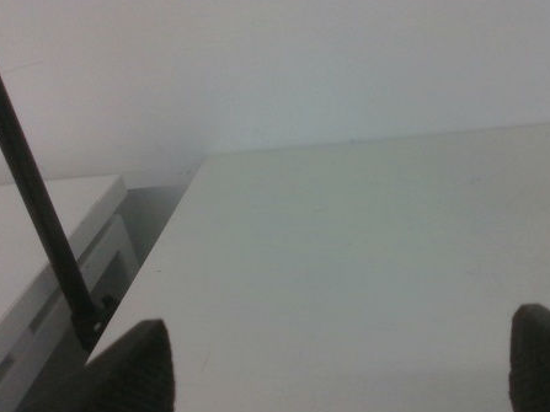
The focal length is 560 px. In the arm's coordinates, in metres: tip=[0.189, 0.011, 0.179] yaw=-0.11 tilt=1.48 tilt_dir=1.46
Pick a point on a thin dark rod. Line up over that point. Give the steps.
Thin dark rod: pixel (21, 172)
Spot straight below the gripper: below the picture
Gap right in the picture ≈ -0.246 m
Gap up in the picture ≈ 0.310 m
Picture right, in the arm's axes = (cos(yaw), sin(yaw)) = (cos(-0.11), sin(-0.11)) = (0.994, -0.110)
Picture up, in the arm's axes = (-sin(yaw), cos(yaw)) = (0.110, 0.994)
Move = gap right × picture right + gap up × picture up = -0.246 × (0.994, -0.110) + 0.310 × (0.110, 0.994) = (-0.210, 0.335) m
Goal = tip + move = (0.189, 0.011) + (-0.210, 0.335) = (-0.021, 0.346) m
Length of the move = √((-0.210)² + 0.335²) = 0.395 m
Lined up already (within 0.02 m)? 0.395 ≥ 0.02, so no
